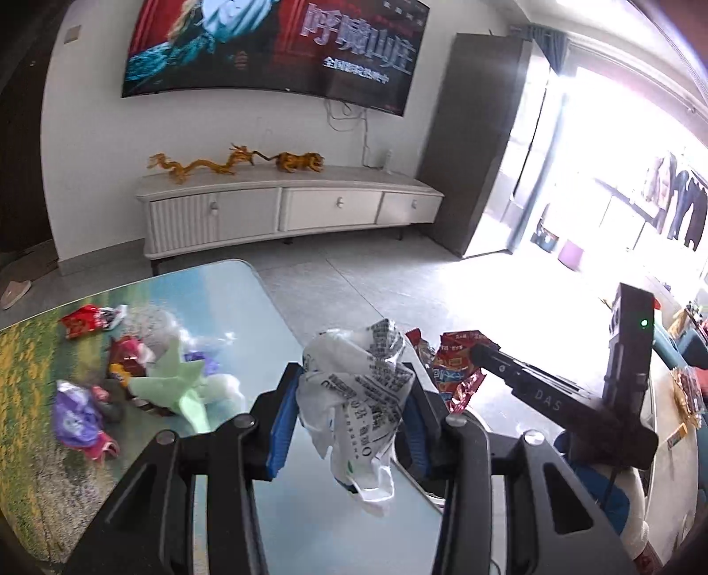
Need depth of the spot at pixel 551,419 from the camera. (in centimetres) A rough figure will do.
11

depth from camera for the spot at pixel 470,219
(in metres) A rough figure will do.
1.68

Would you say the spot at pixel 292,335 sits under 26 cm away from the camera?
no

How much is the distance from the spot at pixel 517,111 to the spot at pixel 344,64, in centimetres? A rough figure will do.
108

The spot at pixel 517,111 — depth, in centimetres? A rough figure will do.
115

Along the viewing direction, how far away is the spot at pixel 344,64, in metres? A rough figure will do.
1.01

